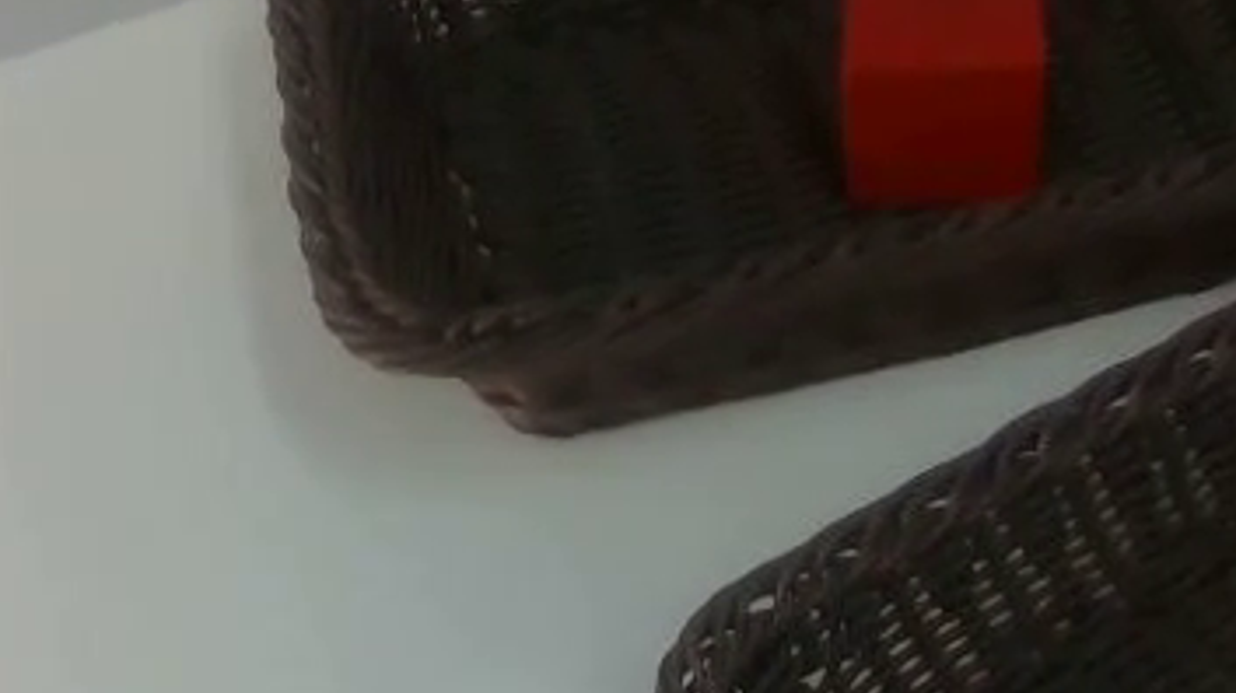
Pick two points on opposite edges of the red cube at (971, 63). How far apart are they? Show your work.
Physical size ≈ 4.8 cm
Edge pixels: (845, 63), (1045, 63)
Size in the image = 1045 − 845 = 200 px
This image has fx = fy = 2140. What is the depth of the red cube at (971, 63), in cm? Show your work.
Distance from the camera = focal length × physical size ÷ size in the image = 2140 × 4.8 ÷ 200 = 51.4 cm
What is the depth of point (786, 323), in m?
0.52
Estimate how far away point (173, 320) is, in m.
0.60
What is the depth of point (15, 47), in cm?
65.8
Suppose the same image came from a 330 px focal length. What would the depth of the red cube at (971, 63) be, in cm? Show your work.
Distance from the camera = focal length × physical size ÷ size in the image = 330 × 4.8 ÷ 200 = 7.9 cm
